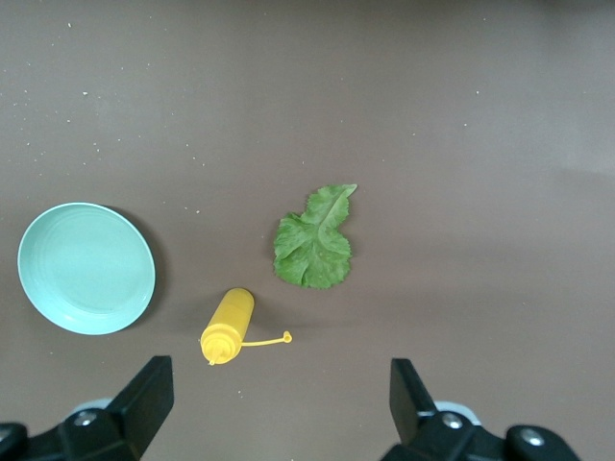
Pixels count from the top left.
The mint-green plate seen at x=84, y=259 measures 19.8 cm across.
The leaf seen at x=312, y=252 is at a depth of 54.5 cm.
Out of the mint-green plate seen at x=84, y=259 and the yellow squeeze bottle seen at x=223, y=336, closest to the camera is the yellow squeeze bottle.
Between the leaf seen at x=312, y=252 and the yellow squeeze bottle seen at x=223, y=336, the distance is 18.4 cm.
